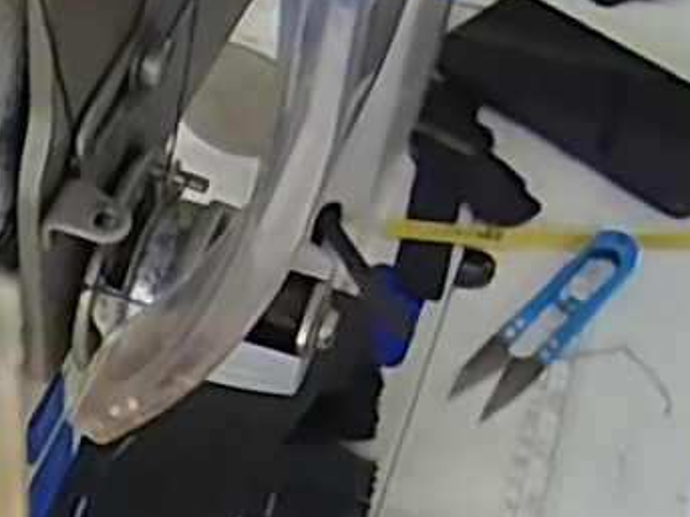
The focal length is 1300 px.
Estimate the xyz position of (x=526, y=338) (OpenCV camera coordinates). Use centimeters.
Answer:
(7.6, 3.4, 55.0)

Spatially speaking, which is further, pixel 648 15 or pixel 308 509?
pixel 648 15

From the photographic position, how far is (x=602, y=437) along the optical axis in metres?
0.522

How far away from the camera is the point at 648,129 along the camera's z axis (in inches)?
24.64

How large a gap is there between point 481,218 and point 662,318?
9.3 cm

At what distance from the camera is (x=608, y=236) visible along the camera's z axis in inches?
22.85

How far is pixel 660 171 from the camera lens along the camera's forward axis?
606 mm

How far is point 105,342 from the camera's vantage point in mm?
144

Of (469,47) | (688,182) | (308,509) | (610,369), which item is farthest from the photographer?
(469,47)

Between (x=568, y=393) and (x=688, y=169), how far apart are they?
137 millimetres

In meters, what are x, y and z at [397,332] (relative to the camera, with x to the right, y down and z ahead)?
(0.022, 0.031, 0.547)

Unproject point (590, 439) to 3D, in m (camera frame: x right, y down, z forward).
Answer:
(0.098, 0.072, 0.522)

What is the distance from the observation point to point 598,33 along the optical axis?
67.9cm

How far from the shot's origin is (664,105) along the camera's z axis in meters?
0.635

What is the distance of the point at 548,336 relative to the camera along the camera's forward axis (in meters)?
0.551

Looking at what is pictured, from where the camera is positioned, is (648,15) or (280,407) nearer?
(280,407)

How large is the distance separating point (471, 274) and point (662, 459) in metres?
0.116

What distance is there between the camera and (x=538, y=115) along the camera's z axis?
641 mm

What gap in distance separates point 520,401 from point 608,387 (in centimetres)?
3.9

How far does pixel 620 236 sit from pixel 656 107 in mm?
89

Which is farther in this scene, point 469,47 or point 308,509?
point 469,47

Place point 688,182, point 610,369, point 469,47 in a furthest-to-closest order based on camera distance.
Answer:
point 469,47, point 688,182, point 610,369

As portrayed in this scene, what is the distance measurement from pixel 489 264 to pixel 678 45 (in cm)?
17.7
